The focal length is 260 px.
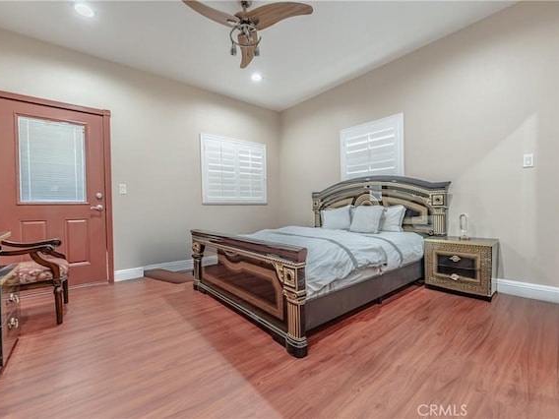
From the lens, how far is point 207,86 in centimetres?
422

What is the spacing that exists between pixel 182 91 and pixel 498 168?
4.35 metres

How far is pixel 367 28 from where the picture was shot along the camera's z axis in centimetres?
284

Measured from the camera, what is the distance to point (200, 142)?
4.30 metres

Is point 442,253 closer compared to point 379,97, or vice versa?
point 442,253

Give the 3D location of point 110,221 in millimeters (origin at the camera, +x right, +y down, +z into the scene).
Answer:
(-2232, 165, 3502)

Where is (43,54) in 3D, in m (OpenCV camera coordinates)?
(-2.72, -1.79, 3.08)

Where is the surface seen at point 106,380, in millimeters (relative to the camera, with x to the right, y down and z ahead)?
(-966, 959, 1481)

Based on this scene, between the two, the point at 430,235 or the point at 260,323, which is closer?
the point at 260,323

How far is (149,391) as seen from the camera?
4.50ft

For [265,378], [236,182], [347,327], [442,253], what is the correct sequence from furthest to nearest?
[236,182] → [442,253] → [347,327] → [265,378]

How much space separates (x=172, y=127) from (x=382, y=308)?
12.4 feet

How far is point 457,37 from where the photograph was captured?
2.94m

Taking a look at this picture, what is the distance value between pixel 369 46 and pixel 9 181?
4.42 meters

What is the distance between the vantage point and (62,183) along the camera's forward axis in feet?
10.5

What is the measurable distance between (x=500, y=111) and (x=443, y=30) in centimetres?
116

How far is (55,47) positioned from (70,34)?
14.3 inches

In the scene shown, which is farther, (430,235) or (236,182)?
(236,182)

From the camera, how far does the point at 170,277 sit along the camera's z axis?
3561 millimetres

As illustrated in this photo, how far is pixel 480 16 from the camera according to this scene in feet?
8.86

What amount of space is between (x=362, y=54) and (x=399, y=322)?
10.6 feet

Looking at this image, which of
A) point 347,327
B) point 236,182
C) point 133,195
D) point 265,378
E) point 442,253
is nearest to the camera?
point 265,378

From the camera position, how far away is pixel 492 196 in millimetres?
2714
